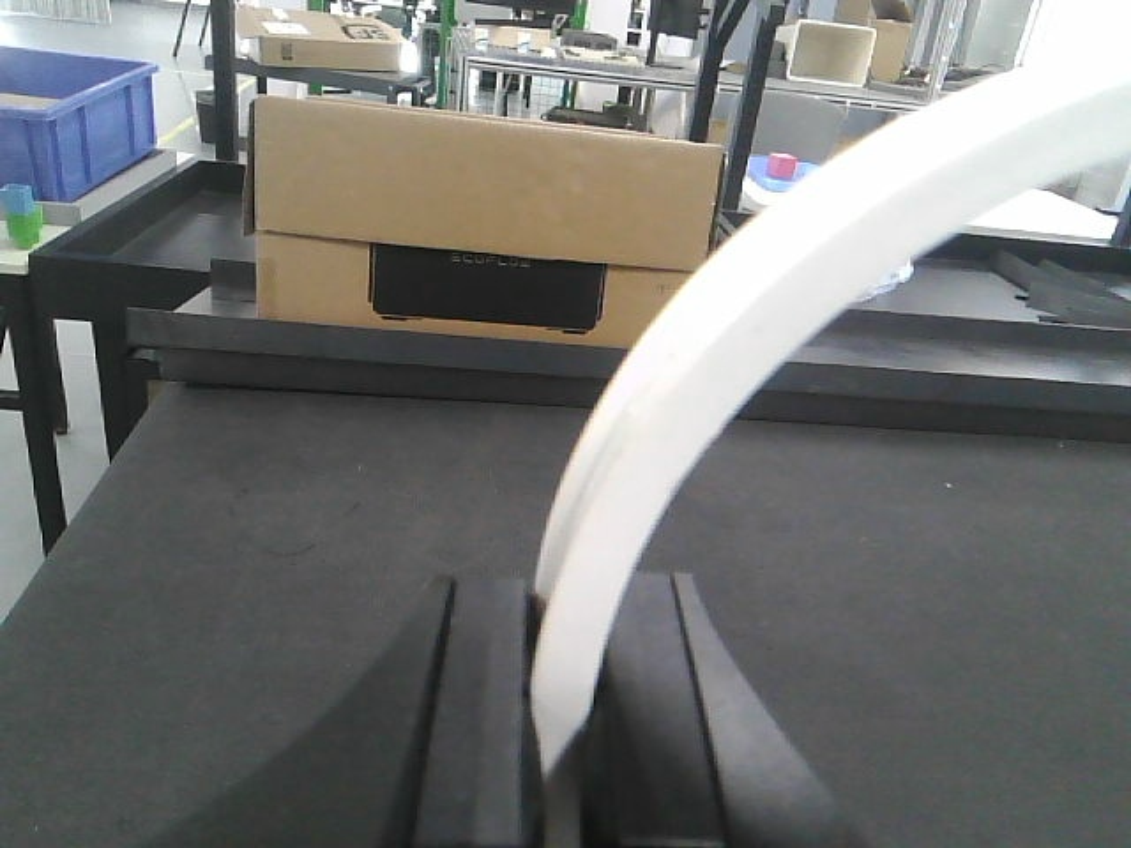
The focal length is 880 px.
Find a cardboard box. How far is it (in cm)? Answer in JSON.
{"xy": [456, 225], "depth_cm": 87.1}
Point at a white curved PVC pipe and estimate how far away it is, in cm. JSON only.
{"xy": [941, 166], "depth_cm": 8.0}
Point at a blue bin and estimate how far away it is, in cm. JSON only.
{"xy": [76, 113], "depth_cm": 133.7}
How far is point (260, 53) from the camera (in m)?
2.713
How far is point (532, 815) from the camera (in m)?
0.076
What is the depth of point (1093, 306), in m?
1.572
